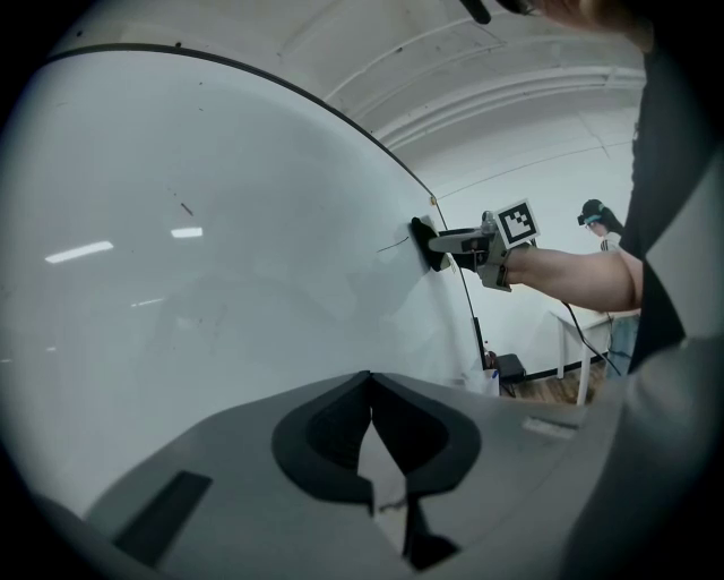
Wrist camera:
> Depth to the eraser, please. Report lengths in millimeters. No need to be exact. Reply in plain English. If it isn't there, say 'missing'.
I'd say 308 millimeters.
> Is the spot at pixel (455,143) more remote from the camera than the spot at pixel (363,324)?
Yes.
